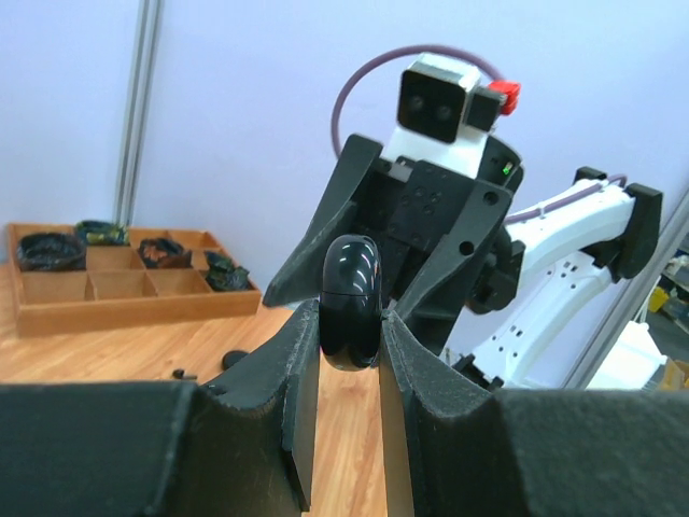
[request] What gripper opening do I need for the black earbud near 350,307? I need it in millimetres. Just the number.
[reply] 19
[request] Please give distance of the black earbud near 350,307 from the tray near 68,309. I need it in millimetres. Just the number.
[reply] 570
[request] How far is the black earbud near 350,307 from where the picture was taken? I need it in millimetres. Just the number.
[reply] 131
